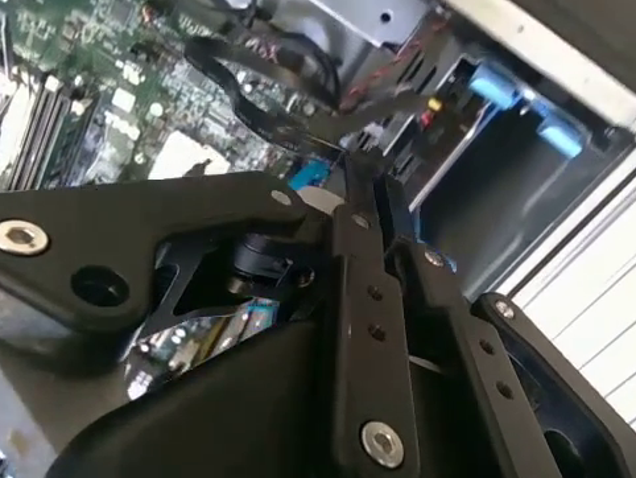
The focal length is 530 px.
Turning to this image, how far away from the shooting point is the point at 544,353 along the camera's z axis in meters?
0.106

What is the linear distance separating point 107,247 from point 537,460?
6.8 cm

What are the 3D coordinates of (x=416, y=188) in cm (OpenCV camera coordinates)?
(4.0, -2.1, 21.0)

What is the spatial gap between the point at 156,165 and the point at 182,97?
5.3 cm

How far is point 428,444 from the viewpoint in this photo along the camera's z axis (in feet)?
0.255

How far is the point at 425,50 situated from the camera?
0.229m

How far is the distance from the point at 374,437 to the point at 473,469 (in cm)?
1.8

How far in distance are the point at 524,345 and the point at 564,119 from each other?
112 millimetres

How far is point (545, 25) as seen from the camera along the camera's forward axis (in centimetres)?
15.6

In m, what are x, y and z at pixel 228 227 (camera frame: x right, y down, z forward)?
(-0.016, -0.002, 0.099)

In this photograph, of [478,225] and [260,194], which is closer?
[260,194]

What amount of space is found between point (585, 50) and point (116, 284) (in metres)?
0.155

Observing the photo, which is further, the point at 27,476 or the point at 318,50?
the point at 318,50

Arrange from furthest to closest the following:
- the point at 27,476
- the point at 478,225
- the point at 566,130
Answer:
the point at 478,225 > the point at 566,130 > the point at 27,476

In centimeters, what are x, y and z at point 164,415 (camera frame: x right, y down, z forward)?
(-1.9, 2.1, 6.6)

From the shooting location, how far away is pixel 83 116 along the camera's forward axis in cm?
35.5

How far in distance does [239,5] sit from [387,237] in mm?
244

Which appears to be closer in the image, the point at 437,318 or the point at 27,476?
the point at 27,476

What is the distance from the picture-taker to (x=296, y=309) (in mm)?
110

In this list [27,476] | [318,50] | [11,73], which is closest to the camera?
[27,476]

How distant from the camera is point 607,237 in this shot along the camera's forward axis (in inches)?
14.26

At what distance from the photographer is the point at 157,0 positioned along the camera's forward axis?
31.6 cm

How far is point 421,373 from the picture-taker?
92 mm
